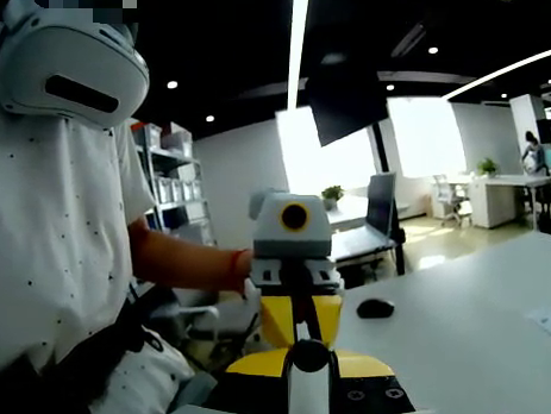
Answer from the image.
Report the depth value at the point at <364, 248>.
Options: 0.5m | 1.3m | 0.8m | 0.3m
0.8m
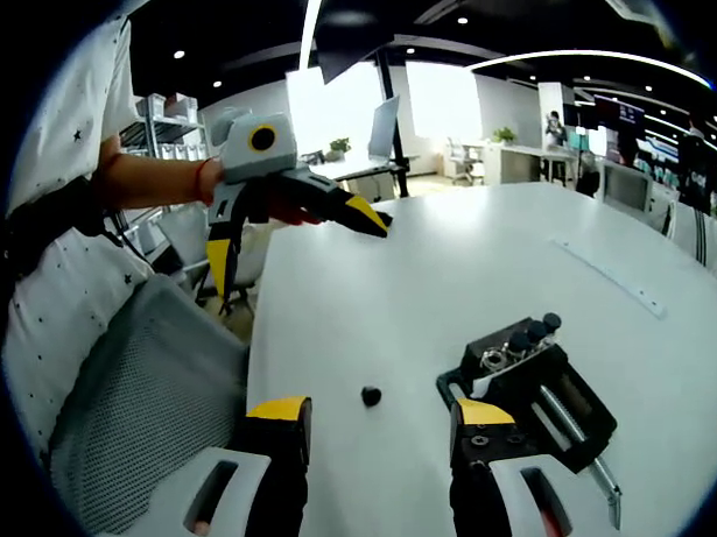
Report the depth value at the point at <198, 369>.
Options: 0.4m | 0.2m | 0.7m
0.2m
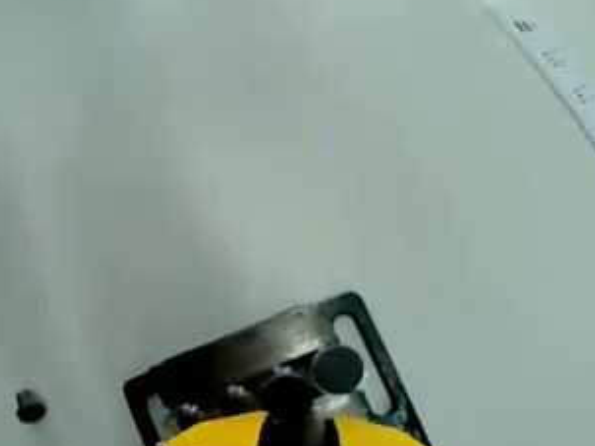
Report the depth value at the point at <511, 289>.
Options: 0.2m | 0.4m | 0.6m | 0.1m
0.2m
